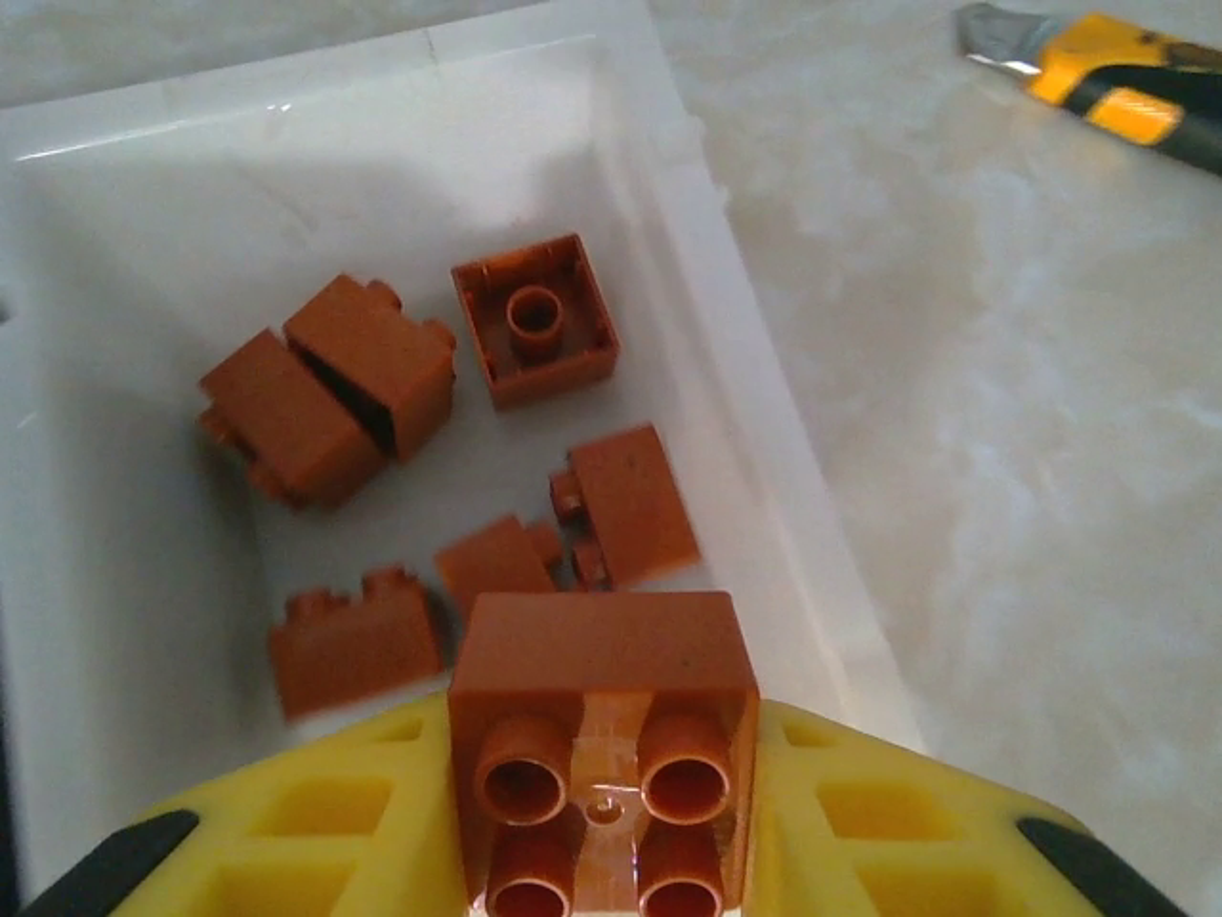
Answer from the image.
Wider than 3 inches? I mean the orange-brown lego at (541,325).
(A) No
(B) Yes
(A)
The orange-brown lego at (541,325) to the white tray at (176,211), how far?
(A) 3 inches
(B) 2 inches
(A)
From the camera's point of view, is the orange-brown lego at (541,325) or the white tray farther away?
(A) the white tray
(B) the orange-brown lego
(B)
